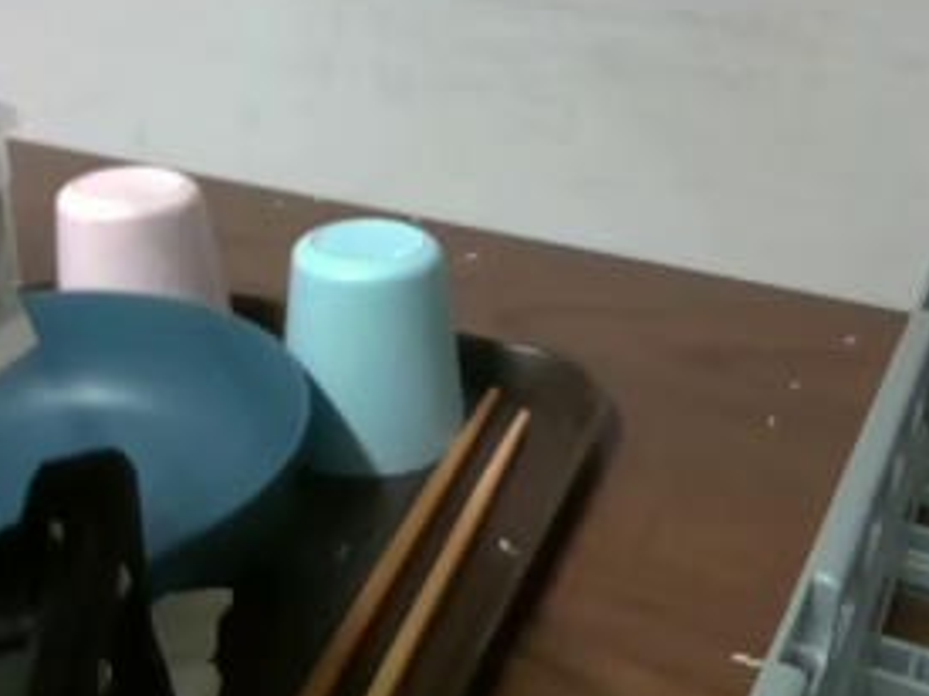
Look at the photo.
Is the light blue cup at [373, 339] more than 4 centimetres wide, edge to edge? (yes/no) yes
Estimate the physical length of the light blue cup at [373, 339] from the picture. approx. 10.0 centimetres
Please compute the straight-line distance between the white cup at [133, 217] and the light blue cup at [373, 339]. approx. 12.0 centimetres
